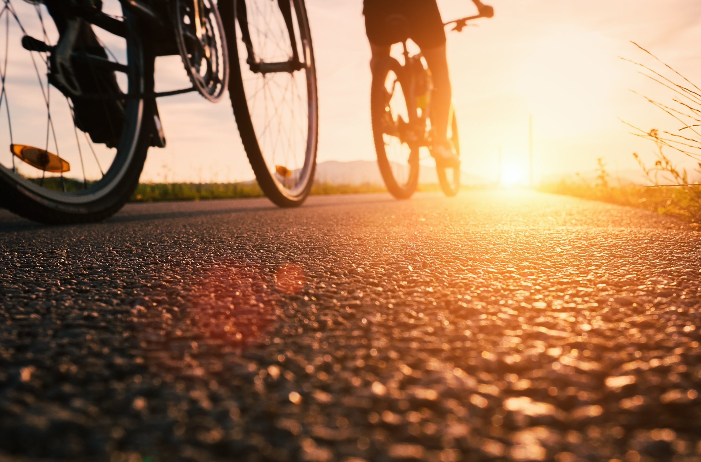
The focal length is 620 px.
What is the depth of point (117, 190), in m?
1.971
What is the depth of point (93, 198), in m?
1.897
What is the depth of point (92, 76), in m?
1.938
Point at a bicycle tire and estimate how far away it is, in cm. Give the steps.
Location: (380, 134)
Edges: (387, 61), (401, 198)
Size in pixels = sqrt((401 - 387)^2 + (198 - 61)^2) = 138 px
Actual size: about 68.0 cm
Distance from the camera = focal length * actual size / size in pixels = 620 * 68.0 / 138 = 305.5 cm
